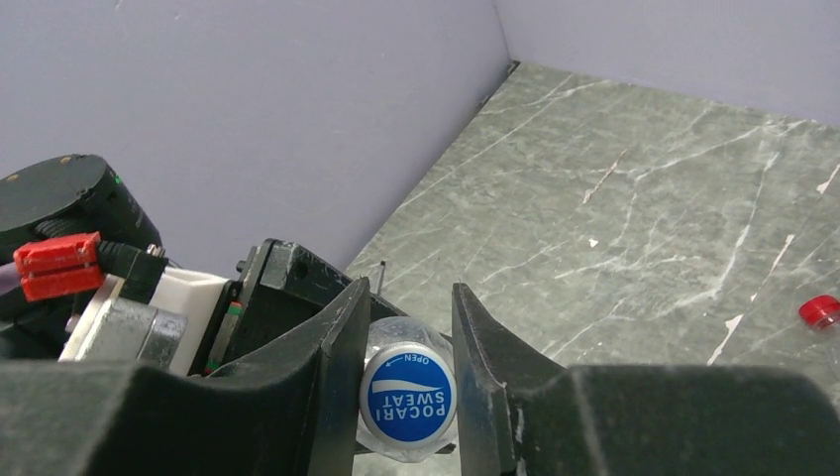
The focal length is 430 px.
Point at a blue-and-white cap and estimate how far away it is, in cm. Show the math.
Location: (406, 394)
Edges: (408, 342), (408, 448)
Size in pixels = 448 - 342 = 106 px
True size ~ 2.9 cm
Distance = focal length * true size / size in pixels = 430 * 2.9 / 106 = 11.8 cm
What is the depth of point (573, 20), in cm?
66.9
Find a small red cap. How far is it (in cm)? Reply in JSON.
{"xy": [814, 306], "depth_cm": 41.0}
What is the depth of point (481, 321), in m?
0.103
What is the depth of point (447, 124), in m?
0.792
